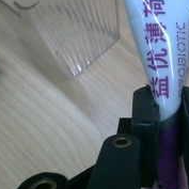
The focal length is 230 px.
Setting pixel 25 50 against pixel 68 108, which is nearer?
pixel 68 108

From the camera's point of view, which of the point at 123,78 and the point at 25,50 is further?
the point at 25,50

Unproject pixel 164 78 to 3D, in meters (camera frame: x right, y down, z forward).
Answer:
(0.026, -0.006, 0.084)

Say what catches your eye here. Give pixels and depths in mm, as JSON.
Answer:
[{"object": "toothpaste tube", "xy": [168, 27], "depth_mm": 82}]

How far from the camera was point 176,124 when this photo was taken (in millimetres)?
87

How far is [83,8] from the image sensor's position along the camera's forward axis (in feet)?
0.658

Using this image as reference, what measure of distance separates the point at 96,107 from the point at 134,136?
16.7 cm

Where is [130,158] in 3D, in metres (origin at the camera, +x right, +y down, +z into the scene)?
(0.010, 0.018, 0.063)

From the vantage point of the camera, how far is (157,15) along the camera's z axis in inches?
3.27

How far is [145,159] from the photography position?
7.6cm

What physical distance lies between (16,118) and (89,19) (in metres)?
0.121

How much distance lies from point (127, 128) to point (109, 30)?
0.598 feet

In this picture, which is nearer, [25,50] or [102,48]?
[102,48]

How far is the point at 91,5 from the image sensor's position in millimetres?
204

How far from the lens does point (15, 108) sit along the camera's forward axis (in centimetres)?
25.7

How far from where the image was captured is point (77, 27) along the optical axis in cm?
21.1

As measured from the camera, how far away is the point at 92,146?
0.223 metres

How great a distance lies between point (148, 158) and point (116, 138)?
0.044 feet
